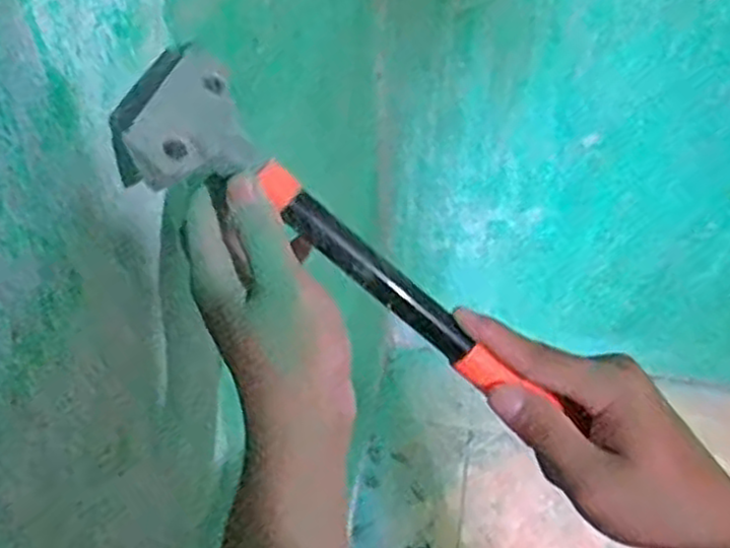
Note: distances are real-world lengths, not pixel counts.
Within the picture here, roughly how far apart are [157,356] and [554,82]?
76.7 centimetres

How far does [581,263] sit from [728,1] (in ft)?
1.858

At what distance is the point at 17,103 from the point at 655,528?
0.332m

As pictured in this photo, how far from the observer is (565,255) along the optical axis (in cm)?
132.2

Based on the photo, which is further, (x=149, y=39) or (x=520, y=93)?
(x=520, y=93)

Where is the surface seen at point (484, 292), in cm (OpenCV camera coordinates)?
(22.9, 3.4, 143.6)

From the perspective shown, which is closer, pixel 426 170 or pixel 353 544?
pixel 426 170

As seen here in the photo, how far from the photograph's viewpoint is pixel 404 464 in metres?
1.555

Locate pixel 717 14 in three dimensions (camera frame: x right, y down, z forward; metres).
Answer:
(0.420, -0.312, 0.886)

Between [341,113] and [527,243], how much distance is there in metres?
0.444

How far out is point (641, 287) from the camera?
1.373m

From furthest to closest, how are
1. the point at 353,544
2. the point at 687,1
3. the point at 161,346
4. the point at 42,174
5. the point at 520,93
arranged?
1. the point at 353,544
2. the point at 520,93
3. the point at 687,1
4. the point at 161,346
5. the point at 42,174

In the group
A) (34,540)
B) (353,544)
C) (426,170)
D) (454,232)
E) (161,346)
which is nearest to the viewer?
(34,540)

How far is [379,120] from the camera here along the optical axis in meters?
1.064

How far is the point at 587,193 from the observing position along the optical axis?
116.3 cm

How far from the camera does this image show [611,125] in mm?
1035

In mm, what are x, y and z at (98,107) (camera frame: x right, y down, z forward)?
(-114, -72, 309)

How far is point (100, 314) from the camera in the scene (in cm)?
34.2

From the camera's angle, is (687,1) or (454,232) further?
(454,232)

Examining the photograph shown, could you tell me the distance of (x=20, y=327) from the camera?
278 mm

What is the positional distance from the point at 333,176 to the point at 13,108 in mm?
887

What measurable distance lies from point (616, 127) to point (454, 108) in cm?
22.7

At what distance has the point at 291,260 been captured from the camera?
0.342m
